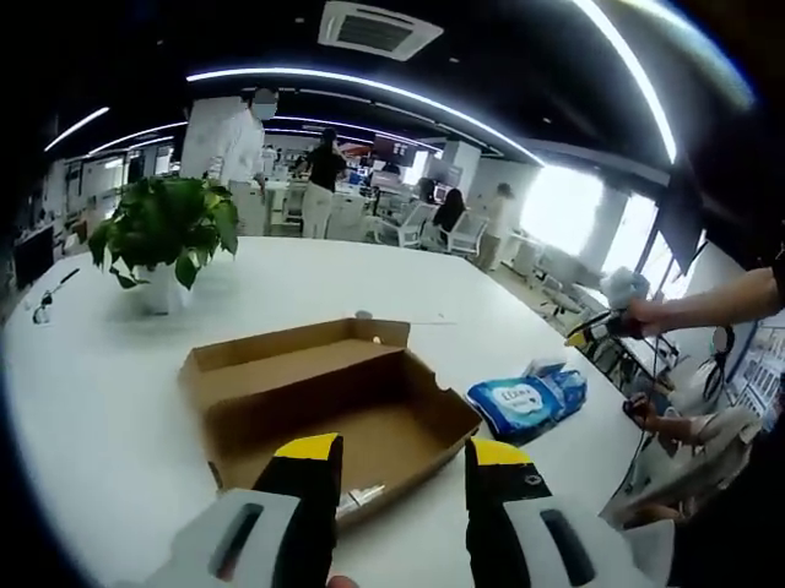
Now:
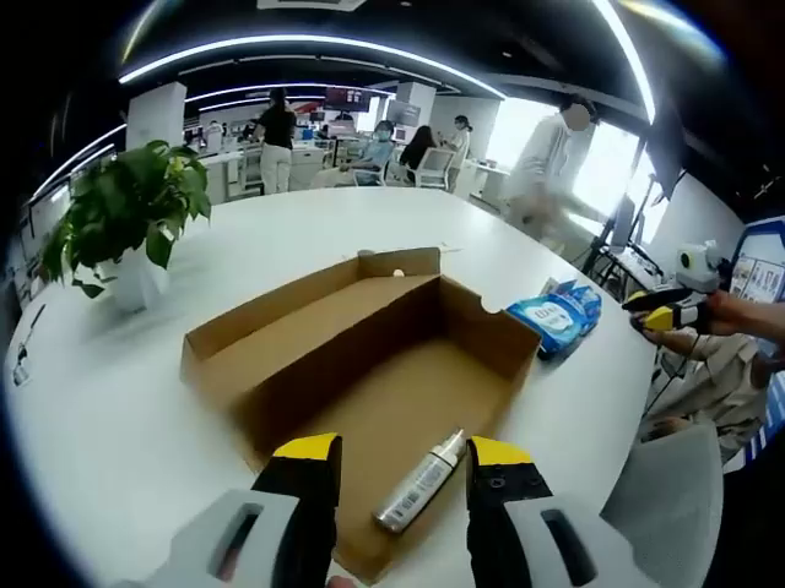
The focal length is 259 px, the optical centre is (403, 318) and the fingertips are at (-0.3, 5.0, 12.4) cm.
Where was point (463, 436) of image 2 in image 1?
[382, 490]
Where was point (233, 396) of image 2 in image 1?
[213, 405]
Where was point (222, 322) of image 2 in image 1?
[227, 347]
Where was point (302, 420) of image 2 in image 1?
[263, 443]
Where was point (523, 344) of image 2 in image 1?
[463, 423]
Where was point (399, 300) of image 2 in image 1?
[365, 363]
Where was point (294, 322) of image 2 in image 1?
[281, 361]
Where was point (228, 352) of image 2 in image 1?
[223, 371]
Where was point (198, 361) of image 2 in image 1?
[197, 372]
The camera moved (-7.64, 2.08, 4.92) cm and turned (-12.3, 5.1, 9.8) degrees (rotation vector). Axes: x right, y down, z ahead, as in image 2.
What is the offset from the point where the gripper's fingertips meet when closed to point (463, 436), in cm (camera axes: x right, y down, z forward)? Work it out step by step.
In image 1: (382, 490)
Lens distortion: large, but it mostly cancels out here
Without the rotation = (382, 490) rotated by (12.3, -5.1, -9.8) degrees = (384, 423)
Parallax in x = 384 - 463 = -79 px
Pixels from centre = 384 - 403 = -19 px
Depth = (focal length * move right - pixels from centre * move ahead) / parallax = (259 * (-7.64) - (-19) * 4.92) / (-79) = (-1978.76 - (-93.48)) / (-79) = -1885.28 / (-79) = 23.9 cm
Right of the camera ~ 6.0 cm
Down from the camera ~ 12.0 cm
Offset = (right, down, depth) - fingertips = (6.0, 12.0, 23.9) - (-0.3, 5.0, 12.4) = (6.3, 7.0, 11.5) cm
Would closing now pinch that exact spot? no
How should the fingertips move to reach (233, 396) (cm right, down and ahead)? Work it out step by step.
In image 1: (213, 405)
Lens distortion: too large to triangulate
Estimated depth ~ 15.7 cm
Right of the camera ~ -12.7 cm
Down from the camera ~ 5.8 cm
Offset = (right, down, depth) - fingertips = (-12.7, 5.8, 15.7) - (-0.3, 5.0, 12.4) = (-12.4, 0.8, 3.3) cm
Would closing now pinch that exact spot? no
